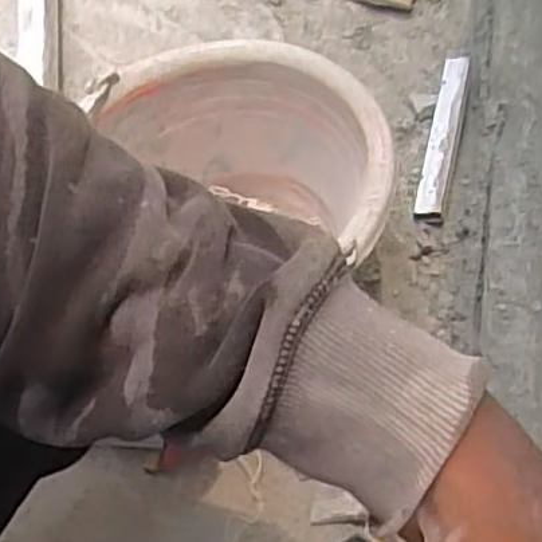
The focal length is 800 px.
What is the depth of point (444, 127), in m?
0.77
